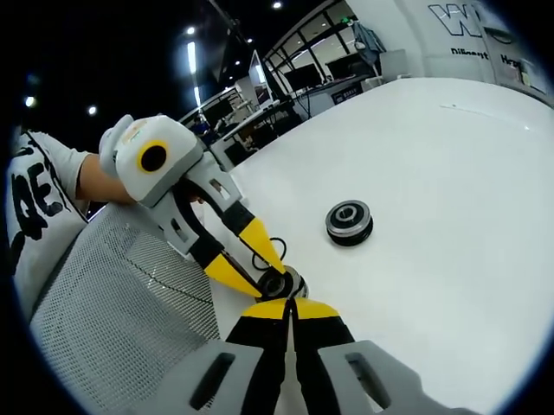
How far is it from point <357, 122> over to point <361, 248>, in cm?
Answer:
~36.2cm.
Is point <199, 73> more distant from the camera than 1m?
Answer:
Yes.
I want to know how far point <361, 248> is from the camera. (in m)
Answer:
~0.143m.
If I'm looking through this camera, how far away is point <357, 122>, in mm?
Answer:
~381mm.
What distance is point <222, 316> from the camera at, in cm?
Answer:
~15.6cm.
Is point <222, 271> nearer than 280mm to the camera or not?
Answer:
Yes.
